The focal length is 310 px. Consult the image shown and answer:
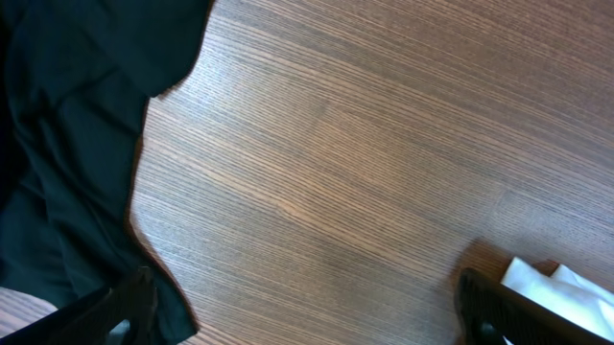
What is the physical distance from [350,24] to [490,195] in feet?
0.586

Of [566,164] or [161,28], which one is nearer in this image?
[161,28]

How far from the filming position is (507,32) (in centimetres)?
23.5

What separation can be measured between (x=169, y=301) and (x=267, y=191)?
5.11 inches

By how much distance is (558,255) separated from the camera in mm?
264

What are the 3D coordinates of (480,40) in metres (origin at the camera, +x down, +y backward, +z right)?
(-0.101, -0.236, 0.132)

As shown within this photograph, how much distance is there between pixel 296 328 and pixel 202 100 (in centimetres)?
21.2

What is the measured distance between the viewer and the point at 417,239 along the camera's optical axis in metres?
0.262

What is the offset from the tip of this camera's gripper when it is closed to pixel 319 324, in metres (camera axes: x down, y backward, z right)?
(0.101, -0.181, 0.012)

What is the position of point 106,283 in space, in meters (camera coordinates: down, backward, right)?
(0.086, -0.241, -0.158)

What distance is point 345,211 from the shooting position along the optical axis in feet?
0.849

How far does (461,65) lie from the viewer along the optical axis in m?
0.240

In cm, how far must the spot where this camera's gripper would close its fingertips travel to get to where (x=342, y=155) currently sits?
16.6

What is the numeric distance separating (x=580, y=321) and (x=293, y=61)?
33.4 cm

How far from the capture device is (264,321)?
0.906 ft

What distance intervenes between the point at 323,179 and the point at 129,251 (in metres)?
0.170

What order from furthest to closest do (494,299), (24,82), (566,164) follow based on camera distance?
1. (566,164)
2. (24,82)
3. (494,299)

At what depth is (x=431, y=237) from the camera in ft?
0.859

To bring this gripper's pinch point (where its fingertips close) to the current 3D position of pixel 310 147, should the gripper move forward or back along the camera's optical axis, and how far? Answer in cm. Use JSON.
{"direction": "forward", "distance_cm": 15.5}

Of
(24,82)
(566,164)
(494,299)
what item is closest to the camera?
(494,299)

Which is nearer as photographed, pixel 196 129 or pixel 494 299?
pixel 494 299

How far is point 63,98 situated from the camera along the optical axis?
0.234 metres

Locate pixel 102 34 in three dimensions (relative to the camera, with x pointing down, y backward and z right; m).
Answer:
(-0.103, -0.229, -0.152)

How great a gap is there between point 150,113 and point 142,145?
27 mm

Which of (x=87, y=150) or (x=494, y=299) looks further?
(x=87, y=150)

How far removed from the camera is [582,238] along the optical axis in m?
0.261

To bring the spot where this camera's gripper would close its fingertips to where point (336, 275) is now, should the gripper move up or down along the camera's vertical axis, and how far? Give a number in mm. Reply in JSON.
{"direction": "down", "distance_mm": 55}
